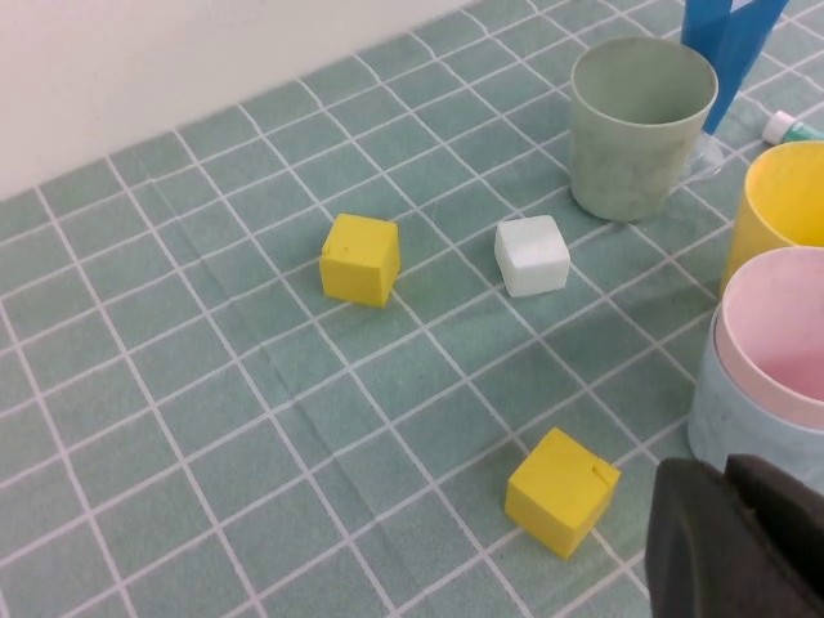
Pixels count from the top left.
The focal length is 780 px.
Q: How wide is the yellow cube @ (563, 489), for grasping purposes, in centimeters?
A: 4.2 centimeters
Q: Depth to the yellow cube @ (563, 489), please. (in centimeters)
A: 33.8 centimeters
